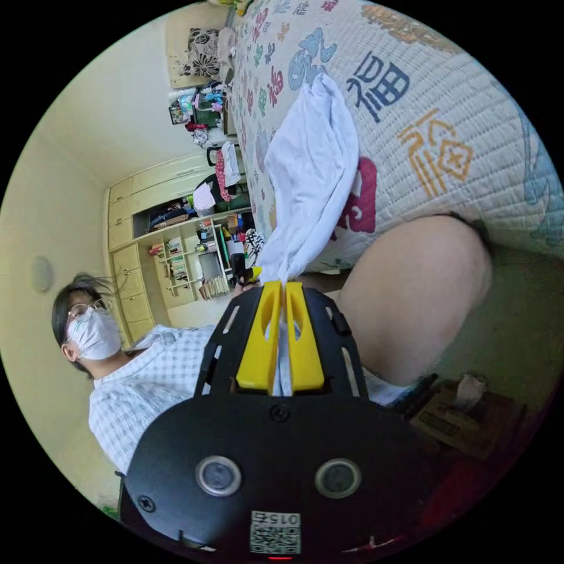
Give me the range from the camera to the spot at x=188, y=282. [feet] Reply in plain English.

The camera sees the spot at x=188, y=282 at a depth of 8.2 feet.

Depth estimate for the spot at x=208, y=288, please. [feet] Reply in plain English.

The estimated depth of the spot at x=208, y=288 from the camera is 7.3 feet.

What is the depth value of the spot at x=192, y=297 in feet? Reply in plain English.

The spot at x=192, y=297 has a depth from the camera of 8.6 feet.

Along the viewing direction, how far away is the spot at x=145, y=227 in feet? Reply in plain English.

The depth of the spot at x=145, y=227 is 6.8 feet.

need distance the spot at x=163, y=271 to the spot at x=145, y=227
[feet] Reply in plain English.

The distance separating the spot at x=163, y=271 and the spot at x=145, y=227 is roughly 2.8 feet.

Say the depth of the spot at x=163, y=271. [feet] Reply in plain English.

From the viewpoint of this photo, the spot at x=163, y=271 is 8.2 feet away.

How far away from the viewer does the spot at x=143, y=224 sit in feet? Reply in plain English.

The spot at x=143, y=224 appears at a camera distance of 6.6 feet.

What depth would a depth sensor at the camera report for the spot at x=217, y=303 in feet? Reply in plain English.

The scene depth at the spot at x=217, y=303 is 8.8 feet.

